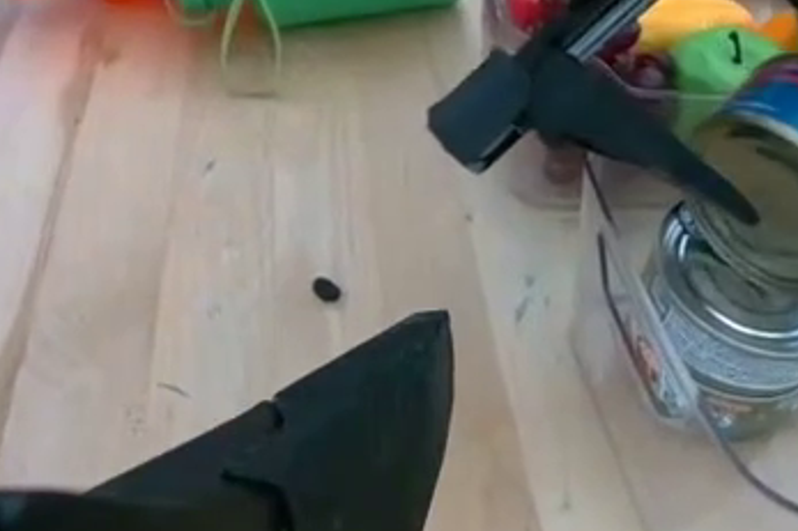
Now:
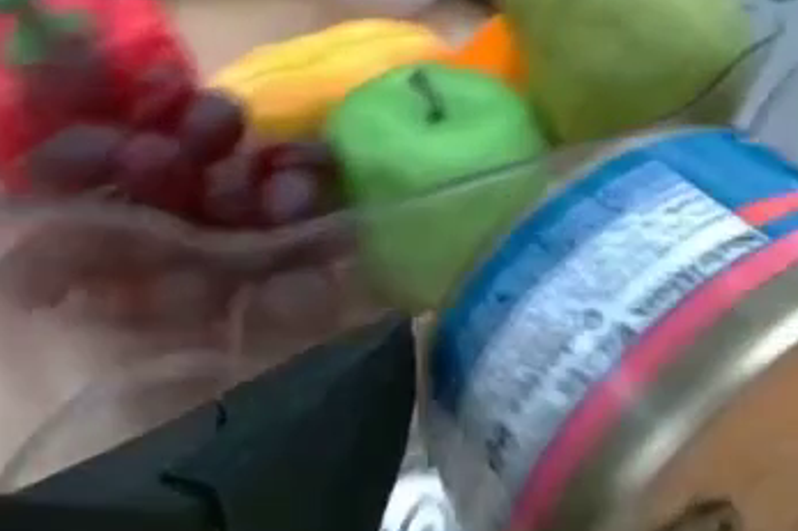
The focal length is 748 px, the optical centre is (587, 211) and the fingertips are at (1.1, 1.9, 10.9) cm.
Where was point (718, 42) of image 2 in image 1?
out of view
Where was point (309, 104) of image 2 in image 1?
[665, 35]
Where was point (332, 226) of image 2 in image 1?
[667, 95]
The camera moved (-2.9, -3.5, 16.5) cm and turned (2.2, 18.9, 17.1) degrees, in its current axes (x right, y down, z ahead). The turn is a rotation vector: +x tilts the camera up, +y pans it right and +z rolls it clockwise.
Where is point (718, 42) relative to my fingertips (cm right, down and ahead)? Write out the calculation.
Same point in image 1: out of view, so can't triangulate
Estimated depth ≈ 23.5 cm
Right of the camera = (x - centre x) · depth / focal length = (718 - 587) · 23.5 / 748 = 4.1 cm
Down from the camera = (y - centre y) · depth / focal length = (42 - 211) · 23.5 / 748 = -5.3 cm
From the fingertips = (right, down, depth) - fingertips = (4.1, -5.3, 23.5) - (1.1, 1.9, 10.9) = (3.0, -7.2, 12.6) cm
Between the fingers? no
